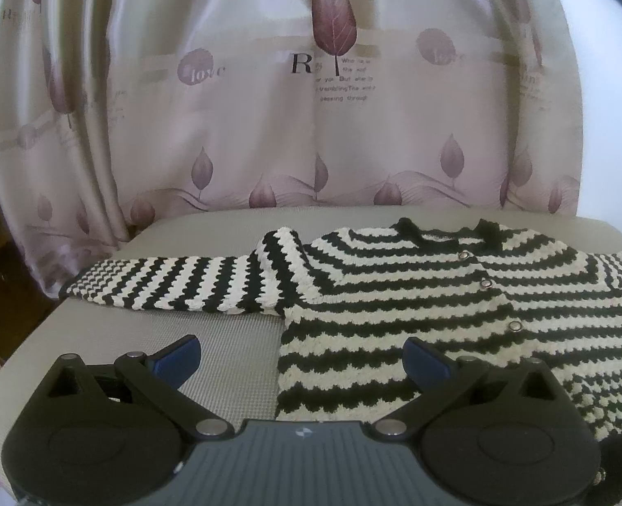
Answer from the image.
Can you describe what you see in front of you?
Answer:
A black-and-cream striped knit cardigan is laid out on a pale, padded-looking surface, with one sleeve stretched out to the left. Behind it hangs a shiny, pale curtain printed with purple leaves and lettering. My own dark gripper, with blue pads on its fingers, is at the bottom of the view.
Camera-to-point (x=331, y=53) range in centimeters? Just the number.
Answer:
41.6
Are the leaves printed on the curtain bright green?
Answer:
No, the leaves on the curtain are a purplish colour.
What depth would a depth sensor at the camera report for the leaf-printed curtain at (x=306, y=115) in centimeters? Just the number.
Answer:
50.9
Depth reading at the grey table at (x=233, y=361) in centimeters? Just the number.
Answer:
25.4
